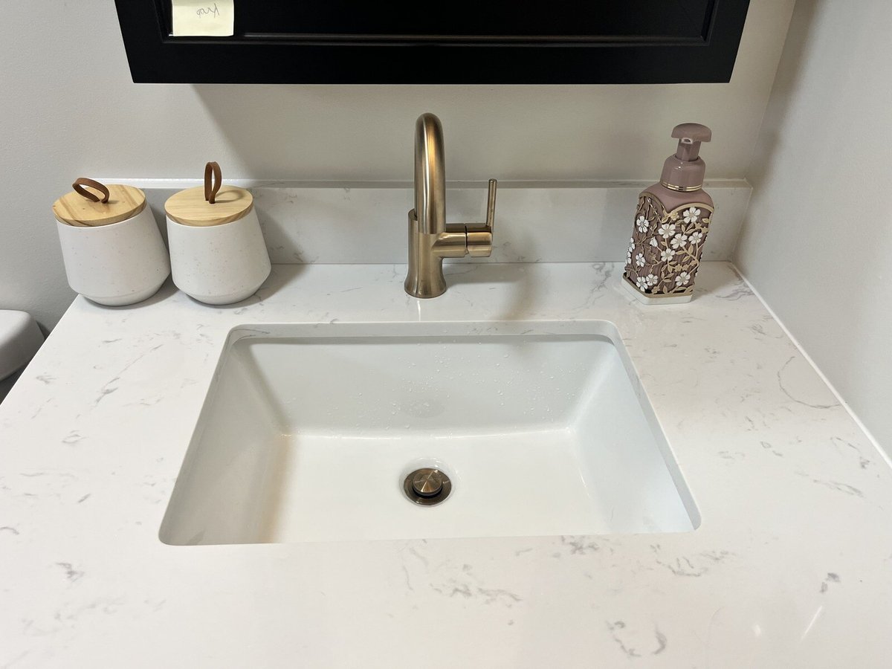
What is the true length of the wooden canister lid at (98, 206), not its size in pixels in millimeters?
About 95 mm
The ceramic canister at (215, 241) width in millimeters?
About 96 mm
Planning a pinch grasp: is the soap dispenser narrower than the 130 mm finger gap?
Yes
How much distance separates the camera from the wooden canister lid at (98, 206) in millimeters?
About 908 mm
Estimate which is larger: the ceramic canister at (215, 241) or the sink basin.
The sink basin
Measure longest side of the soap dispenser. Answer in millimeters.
About 195 mm
